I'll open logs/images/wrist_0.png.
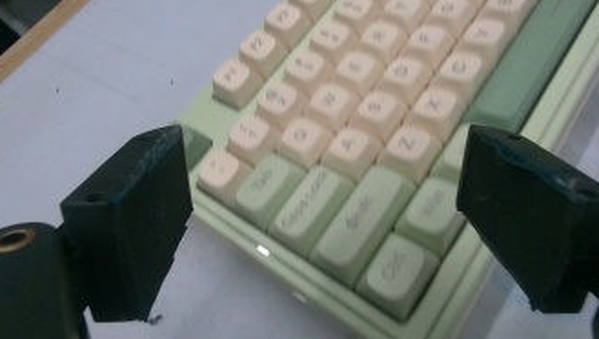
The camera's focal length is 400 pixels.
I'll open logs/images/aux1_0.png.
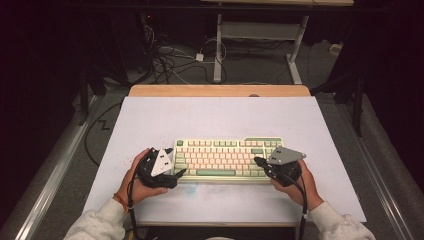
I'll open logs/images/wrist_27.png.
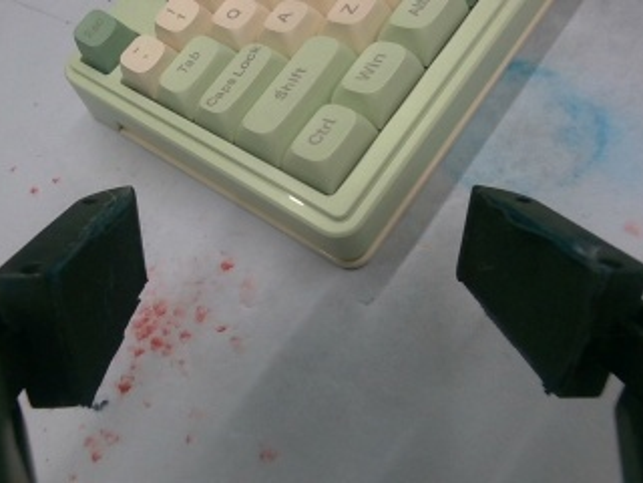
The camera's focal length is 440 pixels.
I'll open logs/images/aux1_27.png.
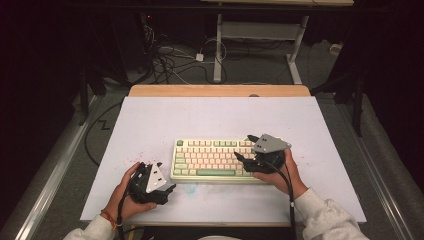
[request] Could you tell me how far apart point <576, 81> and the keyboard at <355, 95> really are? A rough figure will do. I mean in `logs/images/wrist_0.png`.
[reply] 79 mm
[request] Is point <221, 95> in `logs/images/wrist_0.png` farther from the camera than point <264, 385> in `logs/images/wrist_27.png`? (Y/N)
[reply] Y
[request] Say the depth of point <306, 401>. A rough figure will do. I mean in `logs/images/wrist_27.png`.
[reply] 118 mm
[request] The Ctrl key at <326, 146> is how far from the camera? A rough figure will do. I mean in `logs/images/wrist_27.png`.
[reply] 115 mm
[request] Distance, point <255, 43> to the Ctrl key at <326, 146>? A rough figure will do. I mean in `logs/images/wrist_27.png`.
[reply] 53 mm
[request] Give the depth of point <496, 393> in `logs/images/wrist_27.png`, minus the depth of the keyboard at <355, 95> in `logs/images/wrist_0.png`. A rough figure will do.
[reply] -50 mm
